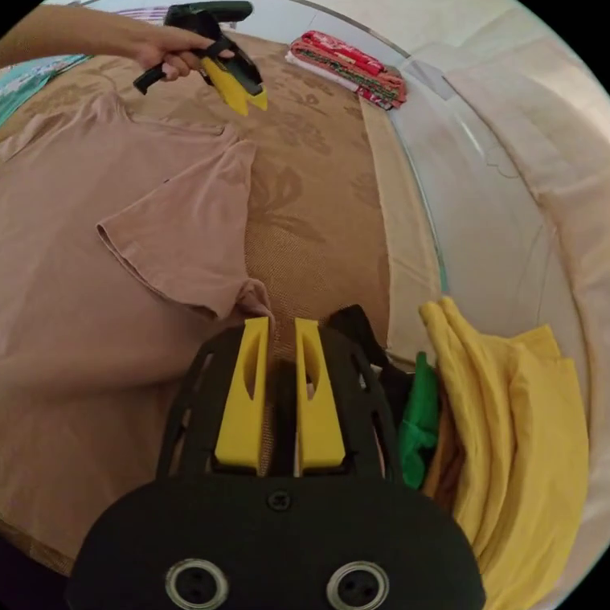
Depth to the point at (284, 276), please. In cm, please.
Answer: About 28.9 cm from the camera.
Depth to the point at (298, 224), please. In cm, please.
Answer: About 33.4 cm from the camera.
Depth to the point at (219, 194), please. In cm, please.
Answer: About 28.5 cm from the camera.
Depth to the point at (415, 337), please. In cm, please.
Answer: About 37.0 cm from the camera.
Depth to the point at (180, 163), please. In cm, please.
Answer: About 27.4 cm from the camera.
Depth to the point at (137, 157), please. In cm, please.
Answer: About 24.7 cm from the camera.
